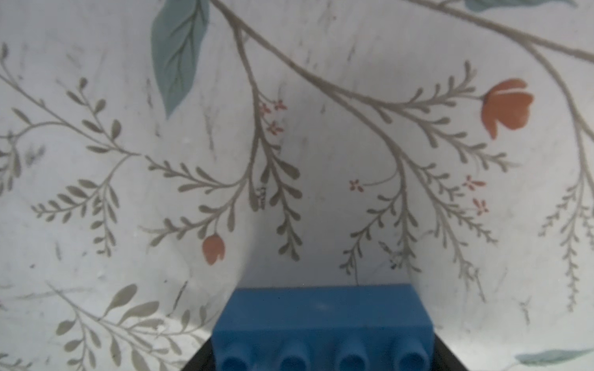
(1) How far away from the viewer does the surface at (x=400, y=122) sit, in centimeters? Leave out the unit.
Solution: 7.9
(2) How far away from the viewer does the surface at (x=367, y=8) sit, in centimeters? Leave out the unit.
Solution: 7.4
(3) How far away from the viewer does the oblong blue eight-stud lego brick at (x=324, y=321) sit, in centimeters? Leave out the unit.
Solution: 7.7
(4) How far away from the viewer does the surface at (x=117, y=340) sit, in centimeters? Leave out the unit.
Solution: 10.7
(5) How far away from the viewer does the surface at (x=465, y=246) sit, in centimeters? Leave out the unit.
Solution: 8.4
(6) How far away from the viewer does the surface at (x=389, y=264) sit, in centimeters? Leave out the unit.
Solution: 8.9
